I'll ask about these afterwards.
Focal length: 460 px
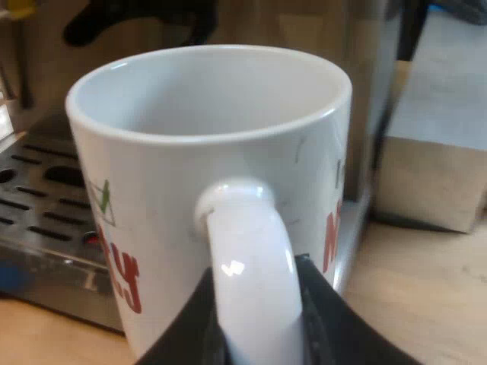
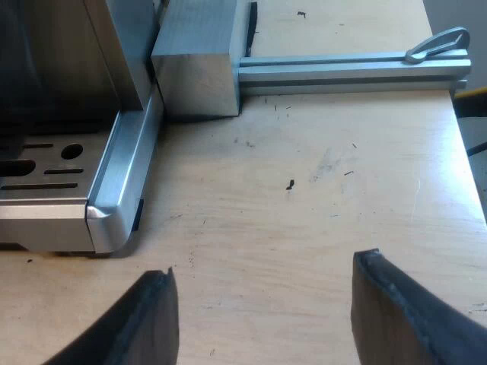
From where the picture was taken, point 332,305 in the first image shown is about 8.6cm away.
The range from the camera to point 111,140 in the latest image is 41.0cm.
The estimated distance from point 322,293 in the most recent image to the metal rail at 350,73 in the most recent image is 24.3cm.
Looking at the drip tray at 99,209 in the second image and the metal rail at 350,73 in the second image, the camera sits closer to the drip tray.
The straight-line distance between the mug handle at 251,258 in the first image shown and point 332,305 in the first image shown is 1.7cm.
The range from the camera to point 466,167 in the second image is 42.5cm.
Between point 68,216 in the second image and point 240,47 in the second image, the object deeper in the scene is point 240,47 in the second image.
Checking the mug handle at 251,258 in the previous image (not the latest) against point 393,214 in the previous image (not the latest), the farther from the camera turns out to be point 393,214 in the previous image (not the latest).
